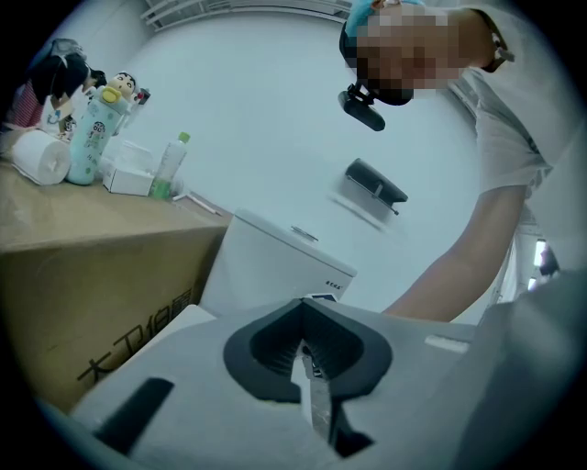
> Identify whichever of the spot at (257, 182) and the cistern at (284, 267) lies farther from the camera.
The spot at (257, 182).
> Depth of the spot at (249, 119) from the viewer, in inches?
21.4 inches.
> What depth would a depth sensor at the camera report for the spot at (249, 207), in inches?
22.6 inches.
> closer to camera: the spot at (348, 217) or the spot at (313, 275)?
The spot at (313, 275).
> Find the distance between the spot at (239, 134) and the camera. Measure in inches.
21.5 inches.
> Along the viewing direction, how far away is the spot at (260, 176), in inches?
22.3 inches.
